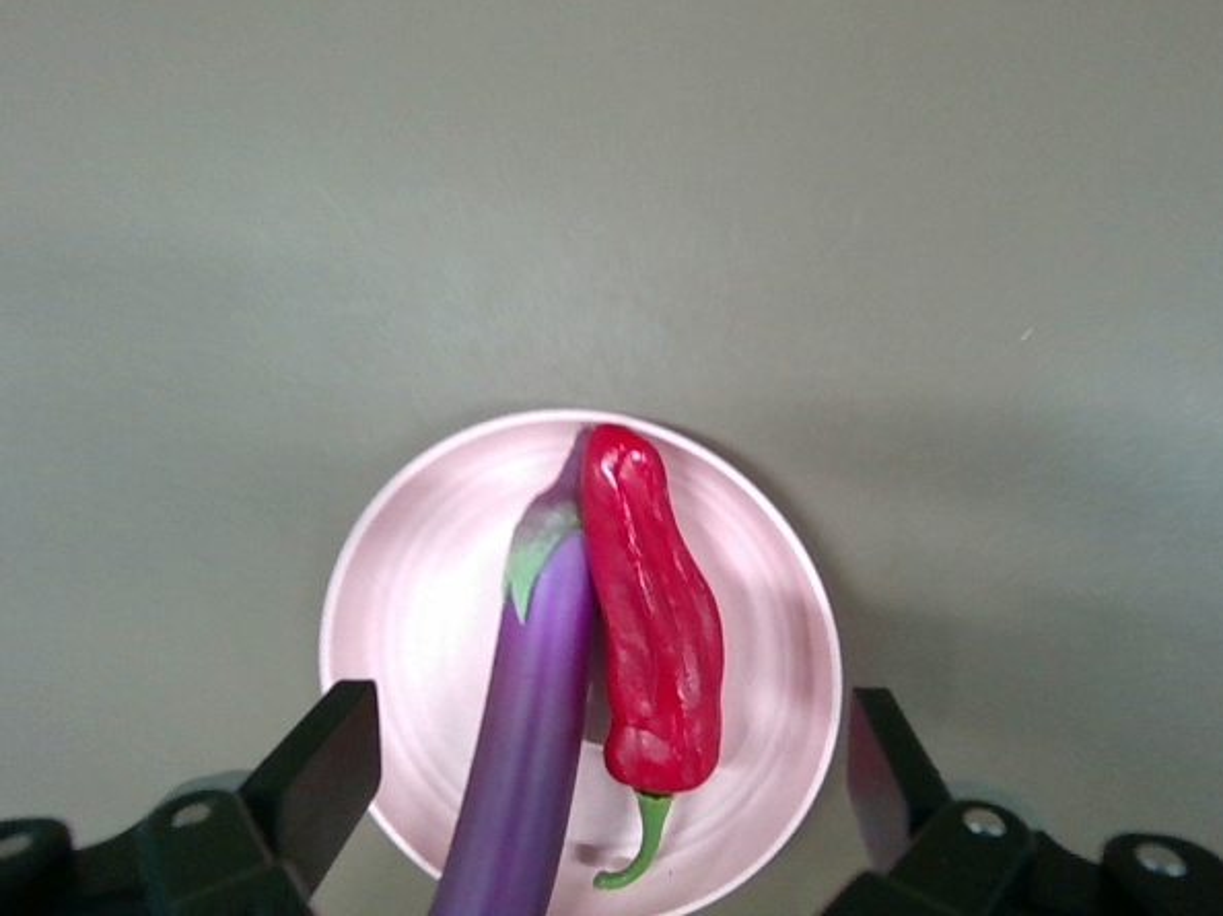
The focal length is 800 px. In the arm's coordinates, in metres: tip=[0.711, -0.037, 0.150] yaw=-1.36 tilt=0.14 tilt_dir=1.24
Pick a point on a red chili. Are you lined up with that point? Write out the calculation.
Red chili: pixel (649, 616)
Where the gripper would land: (675, 605)
Gap right in the image ≈ -0.008 m
Gap up in the image ≈ -0.003 m
Image right, in the arm's axes = (cos(yaw), sin(yaw)) = (cos(-1.36), sin(-1.36)) = (0.209, -0.978)
Image up, in the arm's axes = (-sin(yaw), cos(yaw)) = (0.978, 0.209)
Move = gap right * image right + gap up * image up = -0.008 * (0.209, -0.978) + (-0.003) * (0.978, 0.209) = (-0.005, 0.007) m
Target = tip + move = (0.711, -0.037) + (-0.005, 0.007) = (0.706, -0.030) m
Length of the move = sqrt((-0.005)^2 + 0.007^2) = 0.009 m
Lined up (within 0.02 m)? 0.009 < 0.02, so yes
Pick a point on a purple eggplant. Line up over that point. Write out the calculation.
Purple eggplant: pixel (532, 731)
Where the gripper would land: (675, 605)
Gap right in the image ≈ -0.049 m
Gap up in the image ≈ -0.043 m
Image right, in the arm's axes = (cos(yaw), sin(yaw)) = (cos(-1.36), sin(-1.36)) = (0.209, -0.978)
Image up, in the arm's axes = (-sin(yaw), cos(yaw)) = (0.978, 0.209)
Move = gap right * image right + gap up * image up = -0.049 * (0.209, -0.978) + (-0.043) * (0.978, 0.209) = (-0.052, 0.039) m
Target = tip + move = (0.711, -0.037) + (-0.052, 0.039) = (0.659, 0.002) m
Length of the move = sqrt((-0.052)^2 + 0.039^2) = 0.065 m
Lined up already (within 0.02 m)? 0.065 >= 0.02, so no
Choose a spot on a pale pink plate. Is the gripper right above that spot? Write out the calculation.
Pale pink plate: pixel (421, 608)
Where the gripper would land: (675, 605)
Gap right in the image ≈ -0.108 m
Gap up in the image ≈ -0.012 m
Image right, in the arm's axes = (cos(yaw), sin(yaw)) = (cos(-1.36), sin(-1.36)) = (0.209, -0.978)
Image up, in the arm's axes = (-sin(yaw), cos(yaw)) = (0.978, 0.209)
Move = gap right * image right + gap up * image up = -0.108 * (0.209, -0.978) + (-0.012) * (0.978, 0.209) = (-0.034, 0.103) m
Target = tip + move = (0.711, -0.037) + (-0.034, 0.103) = (0.677, 0.066) m
Length of the move = sqrt((-0.034)^2 + 0.103^2) = 0.108 m
Lined up (within 0.02 m)? 0.108 >= 0.02, so no
